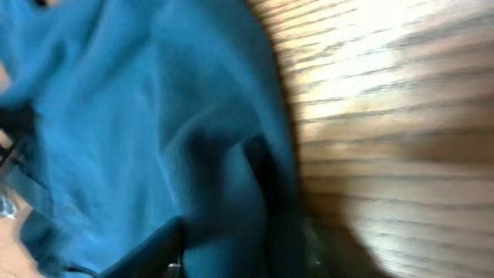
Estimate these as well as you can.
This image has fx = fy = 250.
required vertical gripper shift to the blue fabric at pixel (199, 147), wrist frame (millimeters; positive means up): 10
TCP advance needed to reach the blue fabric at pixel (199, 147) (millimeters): 49
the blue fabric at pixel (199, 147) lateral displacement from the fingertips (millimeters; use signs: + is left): 25
